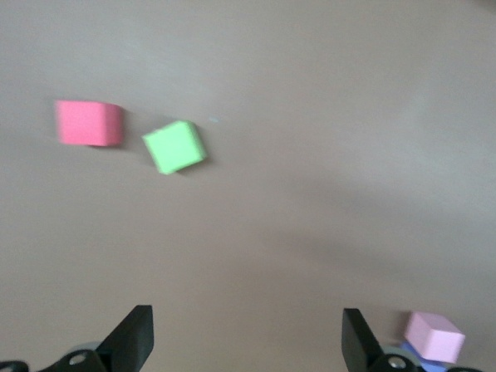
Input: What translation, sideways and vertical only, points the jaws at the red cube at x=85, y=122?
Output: 251mm to the left; 151mm up.
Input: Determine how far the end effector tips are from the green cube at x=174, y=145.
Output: 366mm.
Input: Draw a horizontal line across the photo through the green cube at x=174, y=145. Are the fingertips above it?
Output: No.
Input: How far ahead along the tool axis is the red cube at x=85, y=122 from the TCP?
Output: 307mm.
